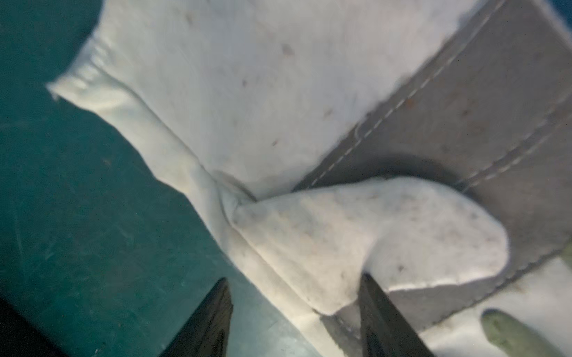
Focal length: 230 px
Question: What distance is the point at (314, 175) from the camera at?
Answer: 9 cm

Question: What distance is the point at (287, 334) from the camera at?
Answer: 12 cm

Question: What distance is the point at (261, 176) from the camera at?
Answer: 10 cm

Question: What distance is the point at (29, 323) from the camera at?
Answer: 16 cm

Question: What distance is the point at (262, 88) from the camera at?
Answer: 8 cm

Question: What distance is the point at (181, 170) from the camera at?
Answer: 10 cm

